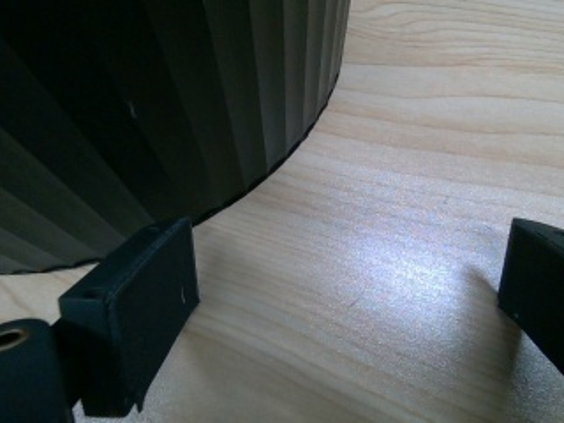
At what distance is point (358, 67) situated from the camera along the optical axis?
140 millimetres

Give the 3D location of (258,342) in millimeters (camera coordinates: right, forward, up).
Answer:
(-6, 95, -32)

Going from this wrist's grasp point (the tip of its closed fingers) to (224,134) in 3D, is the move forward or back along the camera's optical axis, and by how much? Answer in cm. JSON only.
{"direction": "back", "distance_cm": 2.1}

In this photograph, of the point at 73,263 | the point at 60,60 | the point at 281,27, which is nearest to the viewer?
the point at 60,60

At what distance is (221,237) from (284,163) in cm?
3.1

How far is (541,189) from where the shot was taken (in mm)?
110

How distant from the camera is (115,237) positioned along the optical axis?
9.0cm

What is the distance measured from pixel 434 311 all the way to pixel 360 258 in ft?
0.08

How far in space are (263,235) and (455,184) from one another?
60 mm

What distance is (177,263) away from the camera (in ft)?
0.26

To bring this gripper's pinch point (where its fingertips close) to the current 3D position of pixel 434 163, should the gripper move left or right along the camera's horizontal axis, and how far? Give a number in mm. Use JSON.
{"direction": "right", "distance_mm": 30}

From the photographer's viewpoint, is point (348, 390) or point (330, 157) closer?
point (348, 390)

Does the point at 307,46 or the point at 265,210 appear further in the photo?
the point at 265,210

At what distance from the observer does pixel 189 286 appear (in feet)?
0.30

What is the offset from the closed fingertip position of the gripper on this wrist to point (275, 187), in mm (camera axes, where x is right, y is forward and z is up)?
(-20, 6, 14)

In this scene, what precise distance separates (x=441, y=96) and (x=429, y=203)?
45 mm

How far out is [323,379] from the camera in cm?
9.0

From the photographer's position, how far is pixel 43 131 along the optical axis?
0.06 meters

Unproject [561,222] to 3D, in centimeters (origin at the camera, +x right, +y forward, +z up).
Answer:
(8.1, 10.4, -0.3)

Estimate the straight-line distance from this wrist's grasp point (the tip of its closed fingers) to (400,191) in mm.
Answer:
22

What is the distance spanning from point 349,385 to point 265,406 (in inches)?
0.79

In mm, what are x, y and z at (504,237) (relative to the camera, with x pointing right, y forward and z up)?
(63, 103, -7)

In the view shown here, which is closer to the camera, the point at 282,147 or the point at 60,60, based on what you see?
the point at 60,60

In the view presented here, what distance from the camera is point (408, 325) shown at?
0.309 feet

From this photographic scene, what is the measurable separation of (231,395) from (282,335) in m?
0.02

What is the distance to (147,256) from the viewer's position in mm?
69

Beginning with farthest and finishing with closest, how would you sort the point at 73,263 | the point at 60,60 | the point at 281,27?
the point at 73,263 → the point at 281,27 → the point at 60,60
